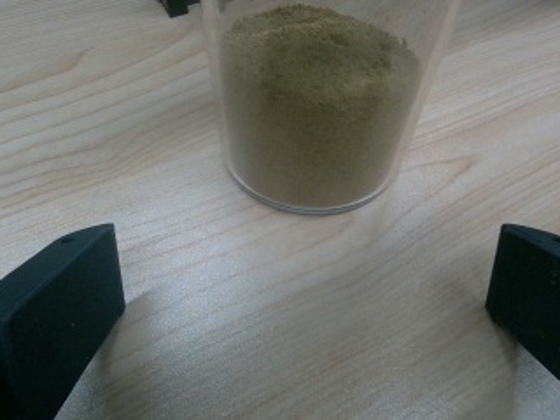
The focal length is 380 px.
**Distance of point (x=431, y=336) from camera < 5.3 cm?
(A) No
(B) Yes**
A

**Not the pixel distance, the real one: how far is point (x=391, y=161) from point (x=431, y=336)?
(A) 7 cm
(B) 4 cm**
B

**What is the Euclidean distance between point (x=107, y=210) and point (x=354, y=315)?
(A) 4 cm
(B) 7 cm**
B

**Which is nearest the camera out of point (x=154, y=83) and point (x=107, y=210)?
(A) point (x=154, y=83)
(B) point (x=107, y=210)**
B

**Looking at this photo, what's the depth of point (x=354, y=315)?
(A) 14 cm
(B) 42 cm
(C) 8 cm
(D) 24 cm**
C

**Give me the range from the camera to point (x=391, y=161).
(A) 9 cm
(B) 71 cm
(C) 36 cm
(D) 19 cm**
A

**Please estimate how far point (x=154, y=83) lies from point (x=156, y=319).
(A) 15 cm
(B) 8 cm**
B

